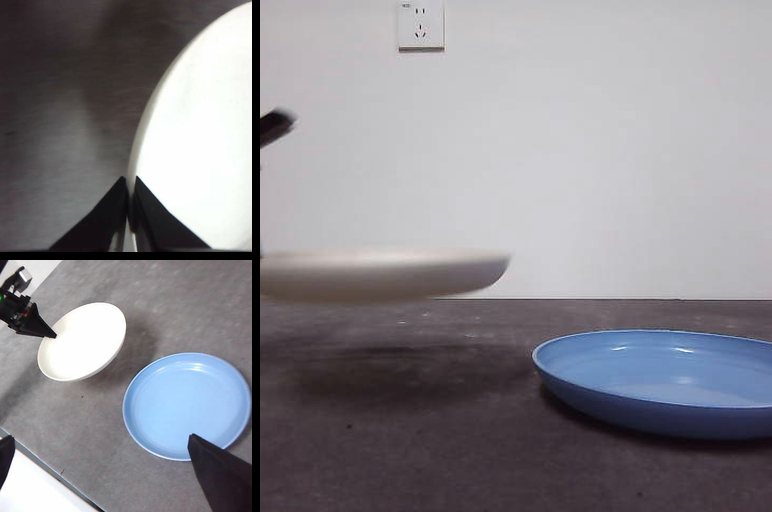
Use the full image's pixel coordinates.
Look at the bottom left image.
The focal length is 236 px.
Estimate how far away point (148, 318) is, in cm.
55.5
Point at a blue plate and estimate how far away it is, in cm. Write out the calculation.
Pixel: (187, 405)
Endpoints: (125, 426), (247, 384)
Span in pixels = sqrt((247 - 125)^2 + (426 - 384)^2) = 129 px
Real span: about 20.0 cm
Distance from the camera = focal length * real span / span in pixels = 236 * 20.0 / 129 = 36.6 cm
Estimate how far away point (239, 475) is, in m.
0.08
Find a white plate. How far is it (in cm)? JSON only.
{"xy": [82, 340], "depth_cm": 50.2}
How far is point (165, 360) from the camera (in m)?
0.45
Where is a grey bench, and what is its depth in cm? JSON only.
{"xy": [86, 428], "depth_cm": 46.4}
